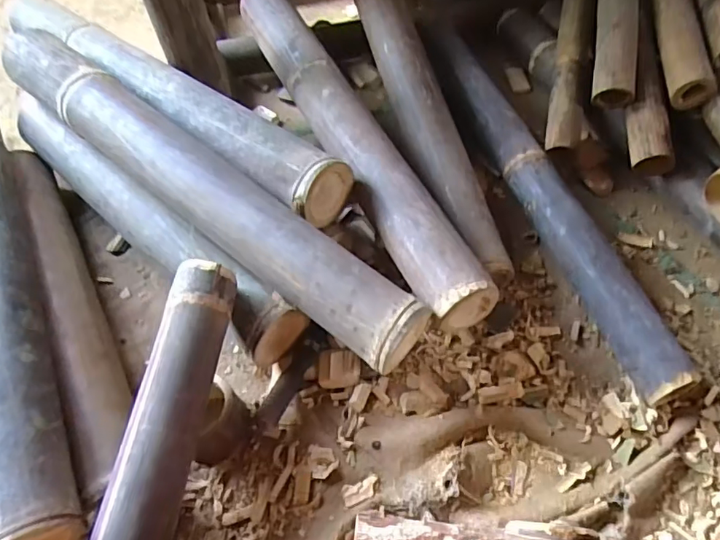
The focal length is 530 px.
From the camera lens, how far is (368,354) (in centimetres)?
50.1

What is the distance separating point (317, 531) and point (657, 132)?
609 millimetres

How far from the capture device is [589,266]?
0.598m

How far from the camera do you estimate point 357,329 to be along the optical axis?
1.650 feet

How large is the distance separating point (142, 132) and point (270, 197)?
170mm

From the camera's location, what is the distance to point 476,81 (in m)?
0.775

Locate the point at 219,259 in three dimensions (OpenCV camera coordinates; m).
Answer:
(-0.152, -0.011, 0.598)

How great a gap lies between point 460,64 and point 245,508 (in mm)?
655

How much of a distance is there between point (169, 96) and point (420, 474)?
0.527 m

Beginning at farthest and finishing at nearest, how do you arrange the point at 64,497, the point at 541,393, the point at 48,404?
the point at 541,393 > the point at 48,404 > the point at 64,497

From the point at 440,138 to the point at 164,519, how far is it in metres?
0.510

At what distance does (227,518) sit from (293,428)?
0.348ft

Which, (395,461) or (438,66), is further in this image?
(438,66)

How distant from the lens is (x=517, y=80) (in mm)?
868

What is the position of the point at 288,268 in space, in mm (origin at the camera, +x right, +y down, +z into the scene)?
(-69, -1, 529)

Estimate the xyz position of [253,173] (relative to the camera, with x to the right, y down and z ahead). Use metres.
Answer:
(-0.116, -0.106, 0.604)

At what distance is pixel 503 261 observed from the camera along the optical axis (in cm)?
60.4

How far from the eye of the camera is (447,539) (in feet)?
1.479

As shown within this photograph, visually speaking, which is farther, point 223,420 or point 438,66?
point 438,66

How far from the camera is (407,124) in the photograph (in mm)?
713

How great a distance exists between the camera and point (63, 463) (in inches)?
18.77

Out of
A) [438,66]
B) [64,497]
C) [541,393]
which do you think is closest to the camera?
[64,497]

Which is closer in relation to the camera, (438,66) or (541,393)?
(541,393)
